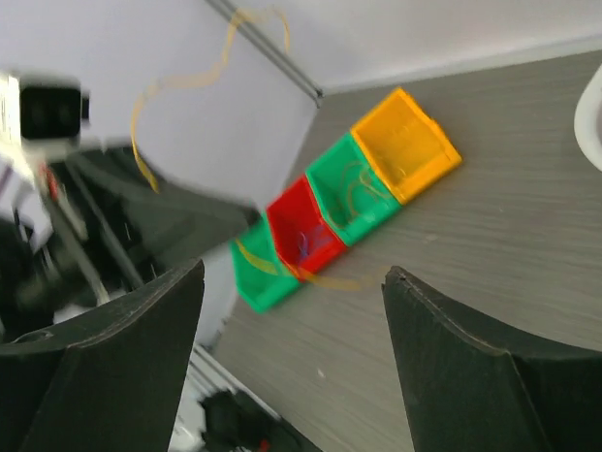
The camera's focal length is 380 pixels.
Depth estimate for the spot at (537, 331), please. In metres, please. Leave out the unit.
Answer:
0.463
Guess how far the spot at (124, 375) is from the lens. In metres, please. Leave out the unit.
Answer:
0.084
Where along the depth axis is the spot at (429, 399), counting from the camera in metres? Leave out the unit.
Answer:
0.098
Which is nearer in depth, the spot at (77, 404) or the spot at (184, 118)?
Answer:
spot at (77, 404)
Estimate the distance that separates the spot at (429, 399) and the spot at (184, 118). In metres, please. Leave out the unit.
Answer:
0.835
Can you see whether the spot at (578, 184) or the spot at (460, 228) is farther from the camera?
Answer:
spot at (460, 228)
